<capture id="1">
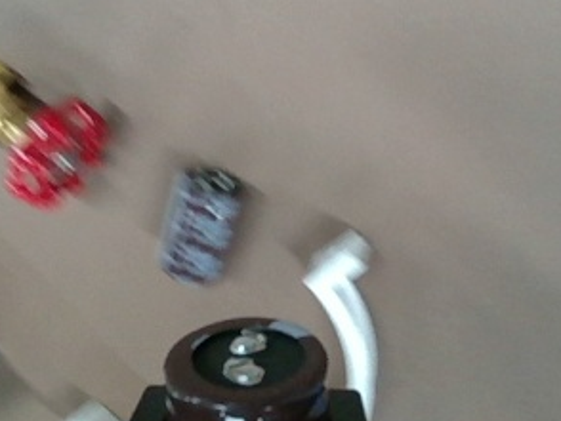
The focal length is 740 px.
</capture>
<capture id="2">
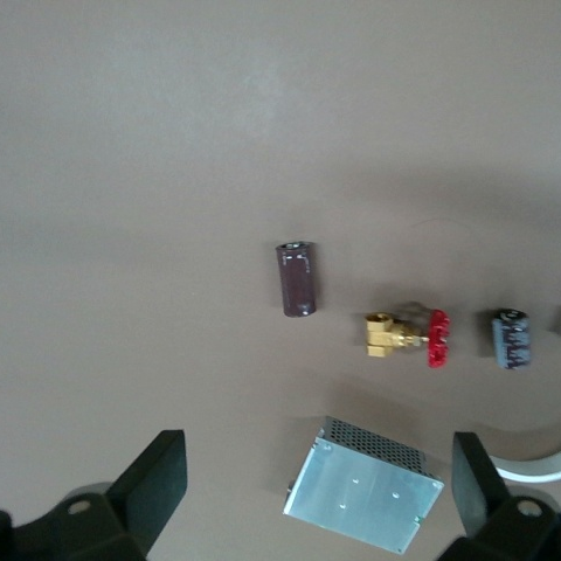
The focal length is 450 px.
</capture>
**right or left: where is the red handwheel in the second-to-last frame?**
left

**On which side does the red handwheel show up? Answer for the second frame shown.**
right

